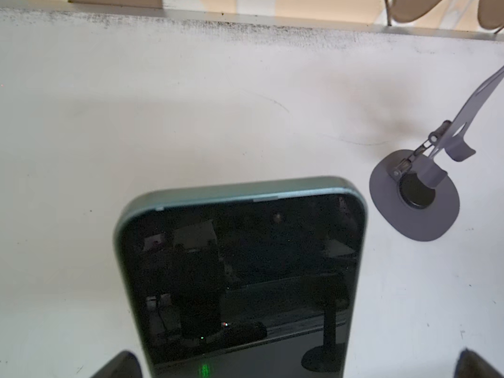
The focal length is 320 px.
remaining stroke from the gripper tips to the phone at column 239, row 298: 0.012 meters
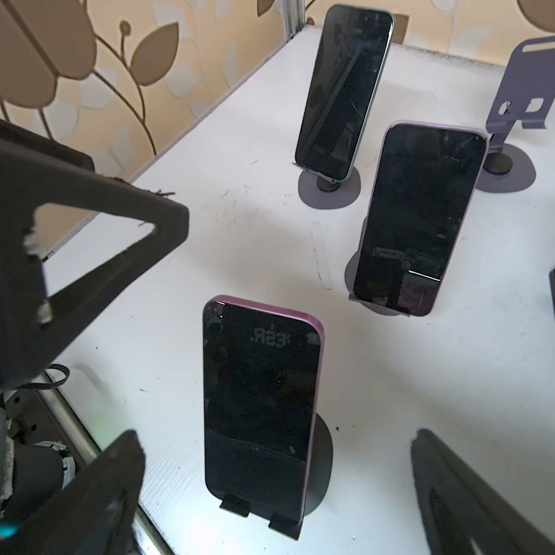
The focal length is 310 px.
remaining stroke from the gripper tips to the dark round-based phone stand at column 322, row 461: 0.107 meters
